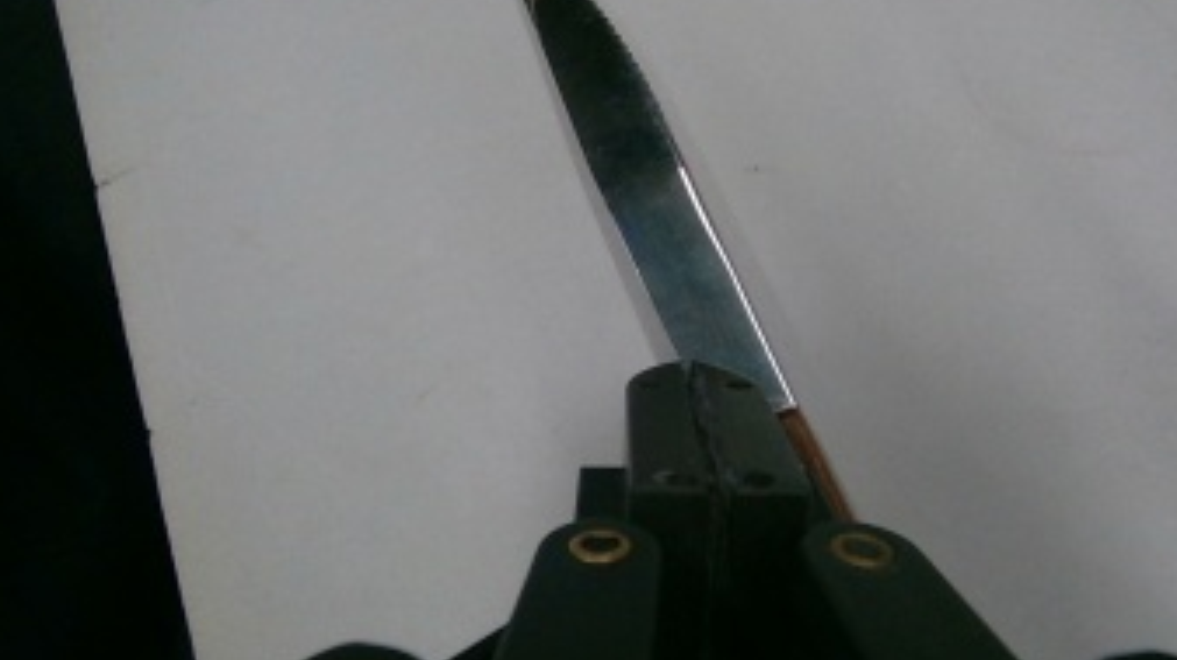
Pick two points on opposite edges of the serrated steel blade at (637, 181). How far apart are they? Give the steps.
Physical size ≈ 1.4 cm
Endpoints: (605, 197), (681, 162)
Size in pixels = sqrt((681 - 605)^2 + (197 - 162)^2) = 84 px
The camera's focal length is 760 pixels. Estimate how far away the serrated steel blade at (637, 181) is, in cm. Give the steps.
Distance from the camera = focal length * physical size / size in pixels = 760 * 1.4 / 84 = 12.7 cm
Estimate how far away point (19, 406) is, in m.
0.197
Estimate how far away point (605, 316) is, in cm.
12.1
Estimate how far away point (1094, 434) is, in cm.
10.9
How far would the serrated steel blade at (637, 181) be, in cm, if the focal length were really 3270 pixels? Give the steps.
Distance from the camera = focal length * physical size / size in pixels = 3270 * 1.4 / 84 = 54.5 cm
